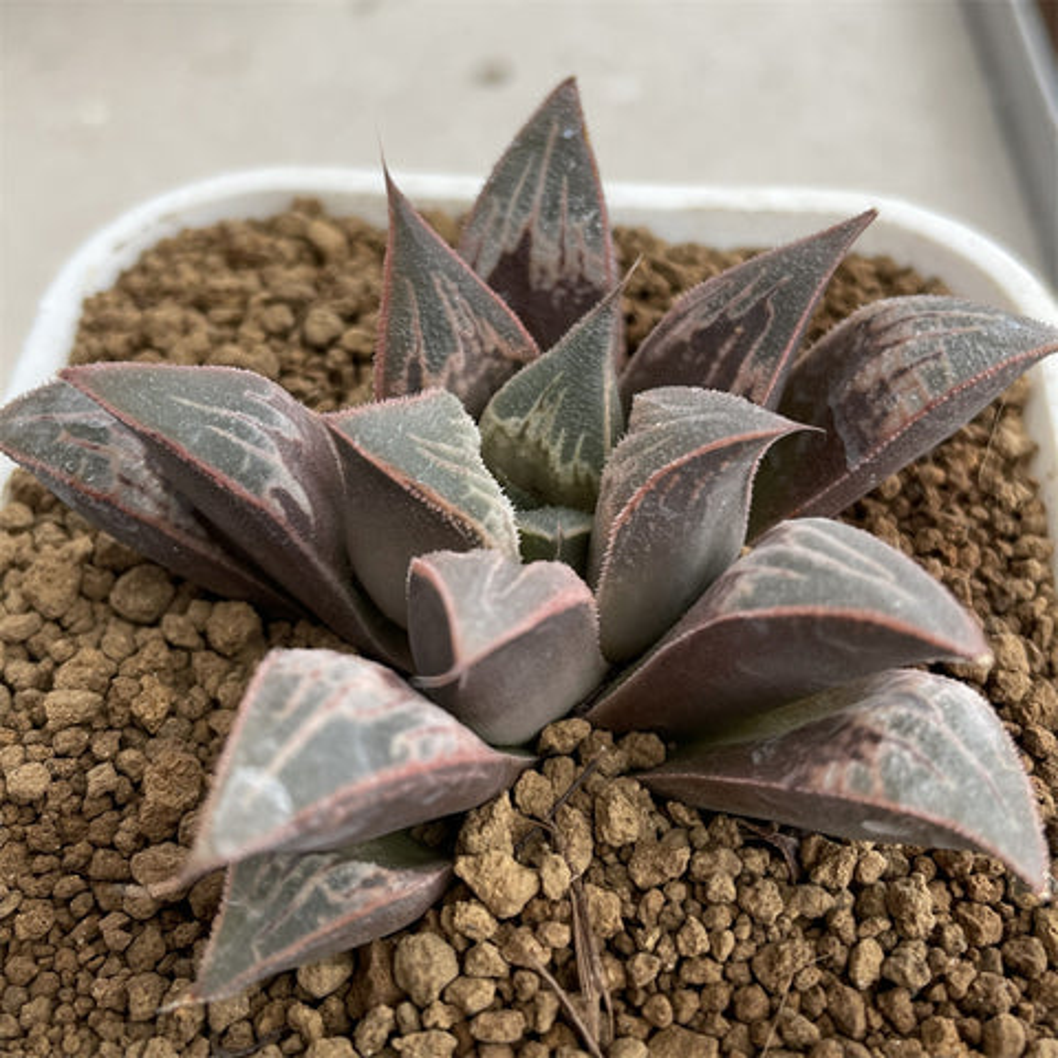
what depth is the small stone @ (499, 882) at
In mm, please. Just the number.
163
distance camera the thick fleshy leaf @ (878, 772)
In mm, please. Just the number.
152
